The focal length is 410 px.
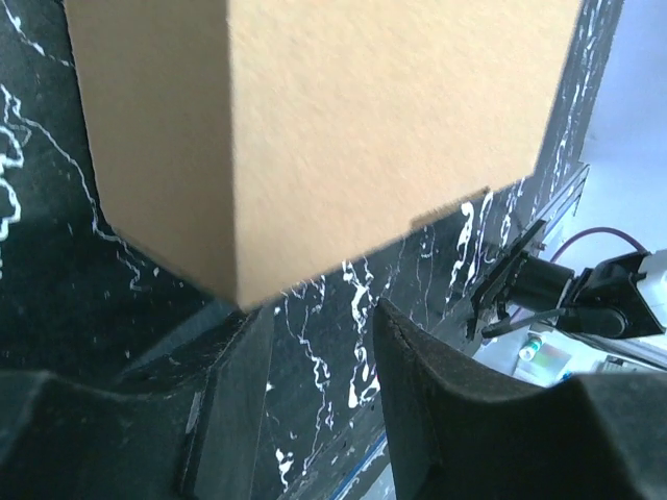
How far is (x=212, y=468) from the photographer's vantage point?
0.074 metres

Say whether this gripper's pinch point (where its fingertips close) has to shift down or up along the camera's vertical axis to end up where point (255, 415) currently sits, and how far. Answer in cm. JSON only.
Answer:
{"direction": "down", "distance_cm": 2.7}

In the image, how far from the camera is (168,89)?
7.2 centimetres

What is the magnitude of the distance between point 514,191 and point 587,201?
36.6 cm

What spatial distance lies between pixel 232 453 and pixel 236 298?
37 mm

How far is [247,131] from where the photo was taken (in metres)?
0.066

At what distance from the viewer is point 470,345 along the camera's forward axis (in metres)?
0.472

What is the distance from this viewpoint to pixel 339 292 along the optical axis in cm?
22.0

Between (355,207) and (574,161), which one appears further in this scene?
(574,161)

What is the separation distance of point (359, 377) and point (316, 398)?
0.044m

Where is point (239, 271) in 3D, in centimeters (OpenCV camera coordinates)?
(-1.6, 0.3, 7.5)

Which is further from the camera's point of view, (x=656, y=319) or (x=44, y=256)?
(x=656, y=319)

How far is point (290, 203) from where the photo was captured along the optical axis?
0.078 metres

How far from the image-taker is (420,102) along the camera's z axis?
0.100 m

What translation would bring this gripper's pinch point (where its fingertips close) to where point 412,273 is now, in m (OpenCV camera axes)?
(0.061, -0.005, 0.134)

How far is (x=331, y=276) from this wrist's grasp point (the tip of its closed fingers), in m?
0.062

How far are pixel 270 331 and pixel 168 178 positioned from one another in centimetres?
7.5

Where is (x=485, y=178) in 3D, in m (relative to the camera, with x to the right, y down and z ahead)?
(0.059, -0.027, 0.150)

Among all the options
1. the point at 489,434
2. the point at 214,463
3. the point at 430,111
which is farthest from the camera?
the point at 430,111

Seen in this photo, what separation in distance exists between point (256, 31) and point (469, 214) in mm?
297

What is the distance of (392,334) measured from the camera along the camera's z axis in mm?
105

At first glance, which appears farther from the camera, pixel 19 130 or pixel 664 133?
pixel 664 133

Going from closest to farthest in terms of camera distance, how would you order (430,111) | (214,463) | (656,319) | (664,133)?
1. (214,463)
2. (430,111)
3. (656,319)
4. (664,133)

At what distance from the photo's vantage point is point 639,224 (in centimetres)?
63.6

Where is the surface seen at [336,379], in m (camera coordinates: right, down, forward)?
(0.006, 0.079, 0.253)

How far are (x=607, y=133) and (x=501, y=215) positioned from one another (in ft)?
1.143

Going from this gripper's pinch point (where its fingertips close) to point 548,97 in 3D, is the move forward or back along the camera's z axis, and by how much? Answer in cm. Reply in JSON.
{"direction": "forward", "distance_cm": 2.6}
